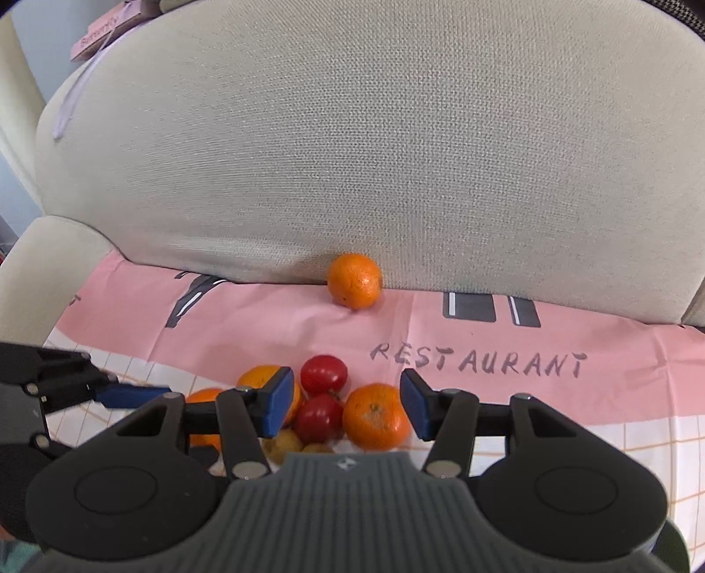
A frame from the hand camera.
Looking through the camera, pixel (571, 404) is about 188 mm away.
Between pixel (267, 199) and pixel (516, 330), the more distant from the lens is pixel (267, 199).
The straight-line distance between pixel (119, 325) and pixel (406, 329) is 307 mm.
